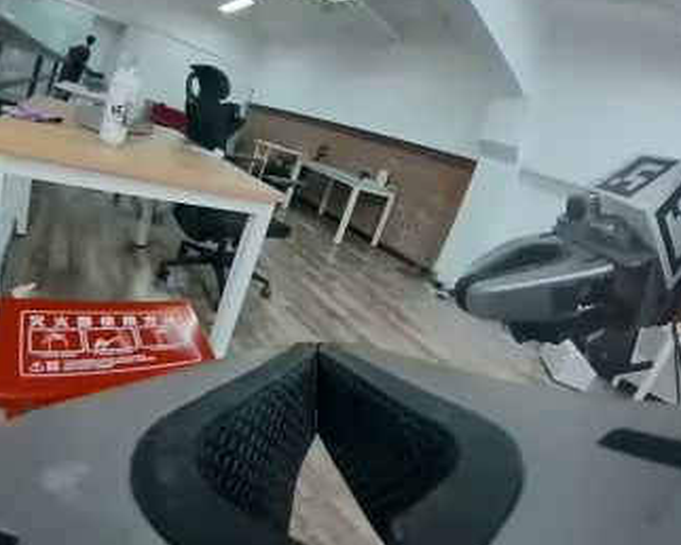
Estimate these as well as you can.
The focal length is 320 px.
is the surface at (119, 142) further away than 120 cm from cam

No

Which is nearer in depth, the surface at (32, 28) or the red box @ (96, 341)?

red box @ (96, 341)

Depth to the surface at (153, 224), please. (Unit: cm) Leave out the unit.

214.7

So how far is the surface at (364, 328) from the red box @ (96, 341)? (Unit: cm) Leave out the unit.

174.7

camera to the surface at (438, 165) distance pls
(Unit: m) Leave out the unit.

3.560

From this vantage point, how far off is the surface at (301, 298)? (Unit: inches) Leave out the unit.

84.0

